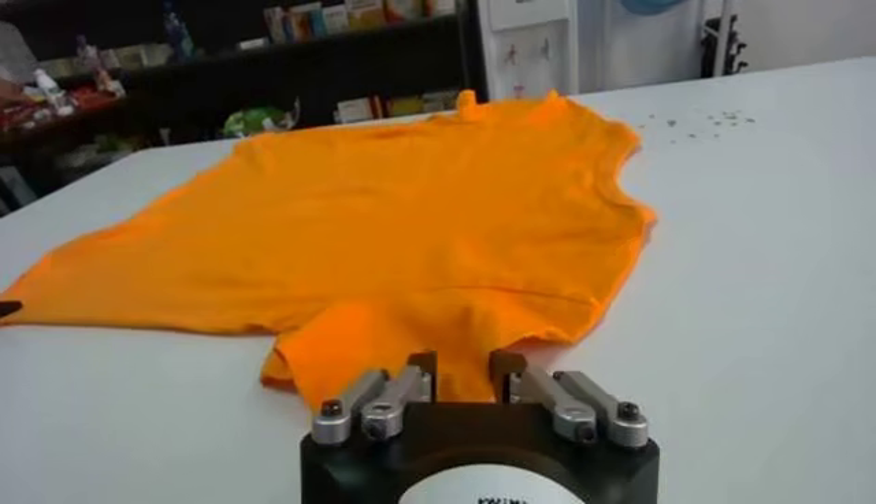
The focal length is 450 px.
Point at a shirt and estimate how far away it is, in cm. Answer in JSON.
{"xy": [411, 219], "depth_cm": 40.3}
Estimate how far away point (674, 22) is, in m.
1.636
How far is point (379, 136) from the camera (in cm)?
60.9
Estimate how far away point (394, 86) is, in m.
1.908
